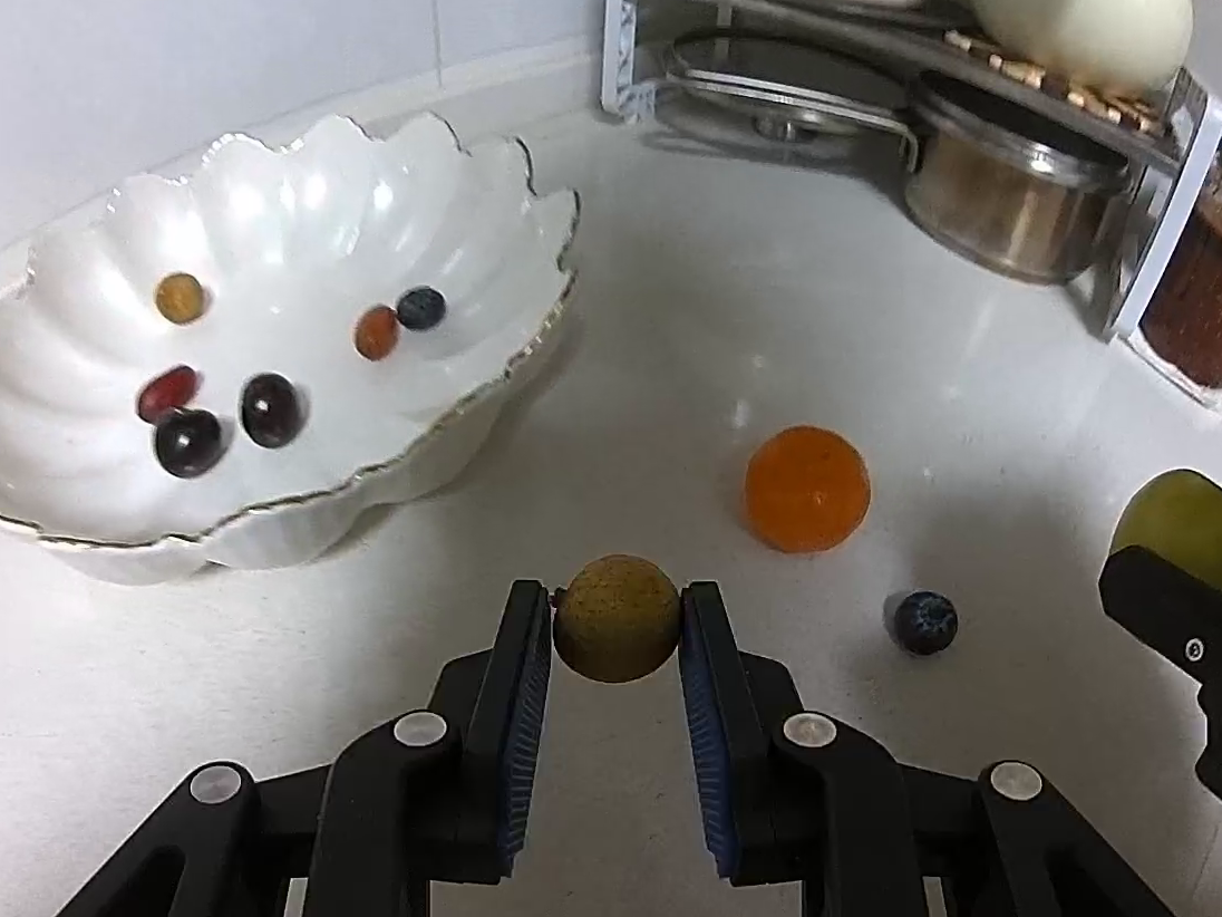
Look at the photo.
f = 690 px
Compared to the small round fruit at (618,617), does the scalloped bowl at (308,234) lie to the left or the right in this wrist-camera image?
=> Left
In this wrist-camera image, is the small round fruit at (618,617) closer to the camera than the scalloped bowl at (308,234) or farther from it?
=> Closer
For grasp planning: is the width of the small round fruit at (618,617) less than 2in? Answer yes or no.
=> Yes
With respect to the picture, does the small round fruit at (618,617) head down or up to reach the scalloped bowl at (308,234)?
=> Up
